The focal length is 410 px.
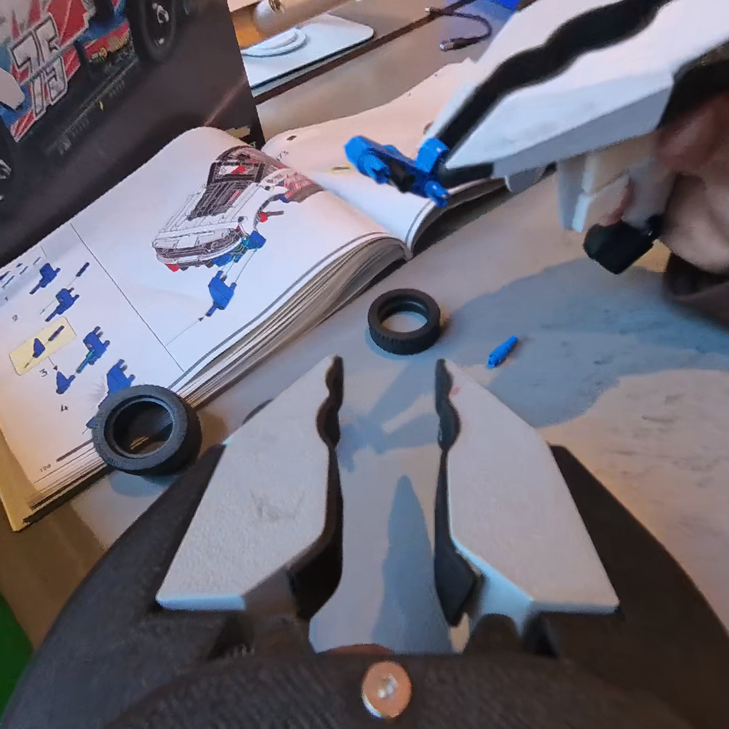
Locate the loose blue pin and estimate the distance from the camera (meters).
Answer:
(502,351), 0.229 meters

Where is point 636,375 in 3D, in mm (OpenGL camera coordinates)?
(150, -7, -217)

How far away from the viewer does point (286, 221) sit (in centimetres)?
27.3

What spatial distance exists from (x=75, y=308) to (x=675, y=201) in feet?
1.111

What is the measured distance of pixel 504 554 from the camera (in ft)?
0.216

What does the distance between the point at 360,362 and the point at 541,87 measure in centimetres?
15.5

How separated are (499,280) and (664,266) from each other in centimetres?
10.8

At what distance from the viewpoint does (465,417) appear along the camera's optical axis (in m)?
0.100

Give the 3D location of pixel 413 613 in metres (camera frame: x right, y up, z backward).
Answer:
(0.021, -0.104, -0.161)

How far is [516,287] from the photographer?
26.8 centimetres

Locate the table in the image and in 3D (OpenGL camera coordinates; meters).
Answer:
[404,321], at (0.026, 0.026, -0.261)

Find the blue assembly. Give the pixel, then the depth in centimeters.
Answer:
(397,169), 11.9 centimeters

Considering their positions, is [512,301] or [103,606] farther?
[512,301]

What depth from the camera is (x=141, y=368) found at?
24.1 cm

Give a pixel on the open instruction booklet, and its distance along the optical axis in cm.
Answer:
(197, 281), 26.4 cm

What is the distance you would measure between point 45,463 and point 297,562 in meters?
0.209

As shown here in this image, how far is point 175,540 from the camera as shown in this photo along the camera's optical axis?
72 millimetres

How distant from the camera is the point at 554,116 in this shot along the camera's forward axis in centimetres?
12.0

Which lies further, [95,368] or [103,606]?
[95,368]

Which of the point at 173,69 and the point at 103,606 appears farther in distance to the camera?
the point at 173,69

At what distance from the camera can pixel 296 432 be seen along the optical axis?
0.318ft
